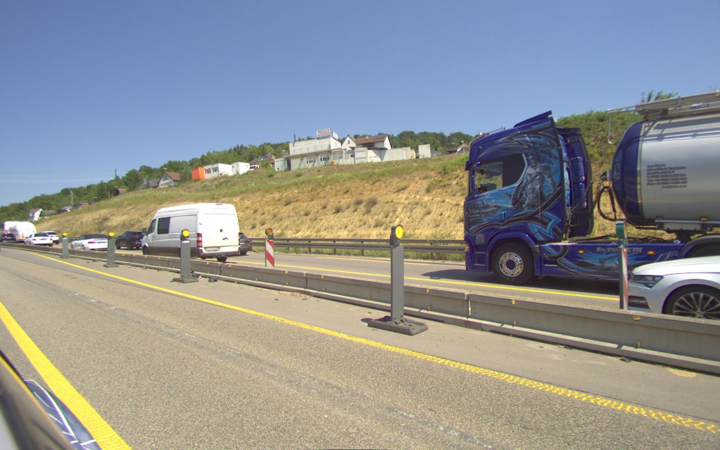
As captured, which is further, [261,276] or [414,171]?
[414,171]

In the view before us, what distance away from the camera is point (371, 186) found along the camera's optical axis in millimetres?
31017

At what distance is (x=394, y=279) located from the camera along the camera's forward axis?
34.7 feet

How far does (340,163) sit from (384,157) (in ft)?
28.2

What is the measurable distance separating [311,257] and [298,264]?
12.9 ft

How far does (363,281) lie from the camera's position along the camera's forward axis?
10537 mm

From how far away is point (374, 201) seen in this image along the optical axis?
27.7 m

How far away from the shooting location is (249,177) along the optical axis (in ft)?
228

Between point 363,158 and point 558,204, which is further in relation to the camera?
point 363,158

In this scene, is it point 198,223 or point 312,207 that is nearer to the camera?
point 198,223

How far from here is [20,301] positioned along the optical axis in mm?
8131

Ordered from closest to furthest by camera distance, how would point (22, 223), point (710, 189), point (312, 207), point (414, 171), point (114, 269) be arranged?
point (710, 189), point (114, 269), point (414, 171), point (312, 207), point (22, 223)

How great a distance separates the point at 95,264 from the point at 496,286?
17.7m

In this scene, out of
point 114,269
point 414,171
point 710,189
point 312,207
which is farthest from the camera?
point 312,207

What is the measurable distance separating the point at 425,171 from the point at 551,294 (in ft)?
71.7

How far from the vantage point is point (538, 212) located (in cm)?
877

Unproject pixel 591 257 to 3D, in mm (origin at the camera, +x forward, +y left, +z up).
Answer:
(7954, -5049, -701)

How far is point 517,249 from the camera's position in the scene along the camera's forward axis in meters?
9.16

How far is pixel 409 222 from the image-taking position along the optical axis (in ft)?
76.2

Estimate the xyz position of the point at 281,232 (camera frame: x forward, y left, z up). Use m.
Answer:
(30.72, 5.95, -0.69)

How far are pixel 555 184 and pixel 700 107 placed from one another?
297cm

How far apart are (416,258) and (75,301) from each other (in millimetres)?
11965

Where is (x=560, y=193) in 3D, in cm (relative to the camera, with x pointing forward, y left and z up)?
(838, -463, 66)
